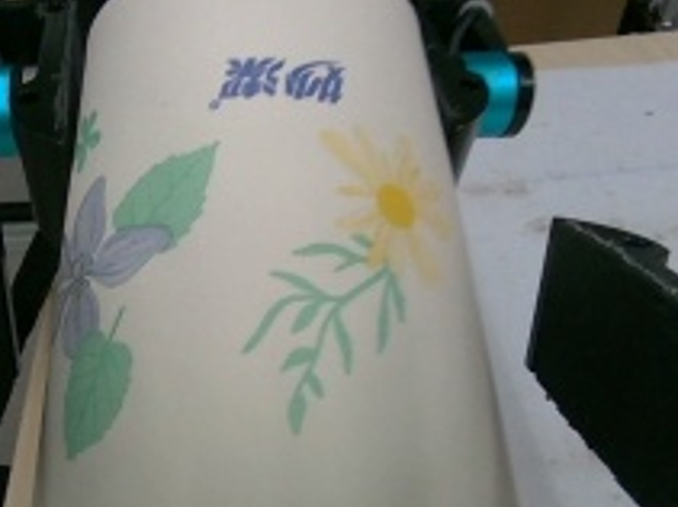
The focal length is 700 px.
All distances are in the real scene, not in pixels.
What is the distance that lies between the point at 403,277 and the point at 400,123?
0.067ft

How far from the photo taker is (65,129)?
0.108m

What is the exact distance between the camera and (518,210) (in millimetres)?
394

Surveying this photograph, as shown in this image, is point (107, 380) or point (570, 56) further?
point (570, 56)

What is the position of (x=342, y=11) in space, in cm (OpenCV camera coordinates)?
(0.0, -3.0, 9.1)

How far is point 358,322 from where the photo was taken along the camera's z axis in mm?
76

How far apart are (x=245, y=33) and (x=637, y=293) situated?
0.056 meters

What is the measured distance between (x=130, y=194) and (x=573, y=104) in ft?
1.482

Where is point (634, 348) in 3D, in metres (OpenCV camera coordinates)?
(0.035, 0.012, 0.091)

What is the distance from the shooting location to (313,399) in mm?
71

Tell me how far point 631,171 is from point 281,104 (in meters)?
0.384

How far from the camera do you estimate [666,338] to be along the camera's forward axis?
0.086 meters

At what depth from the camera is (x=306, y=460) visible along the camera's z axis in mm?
68

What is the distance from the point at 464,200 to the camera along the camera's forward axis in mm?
403

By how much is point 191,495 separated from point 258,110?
0.043 metres

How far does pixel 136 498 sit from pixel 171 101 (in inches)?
1.78

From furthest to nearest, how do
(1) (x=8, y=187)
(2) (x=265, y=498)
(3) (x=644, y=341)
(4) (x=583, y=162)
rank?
1. (1) (x=8, y=187)
2. (4) (x=583, y=162)
3. (3) (x=644, y=341)
4. (2) (x=265, y=498)

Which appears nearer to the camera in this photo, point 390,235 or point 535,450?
point 390,235

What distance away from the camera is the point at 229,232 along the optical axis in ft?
0.250

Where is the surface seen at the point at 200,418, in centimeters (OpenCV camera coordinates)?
(-1.4, 1.7, 6.9)

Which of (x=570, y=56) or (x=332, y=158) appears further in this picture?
(x=570, y=56)

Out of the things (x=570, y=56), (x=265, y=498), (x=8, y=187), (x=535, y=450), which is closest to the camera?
(x=265, y=498)

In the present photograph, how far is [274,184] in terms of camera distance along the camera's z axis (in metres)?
0.078
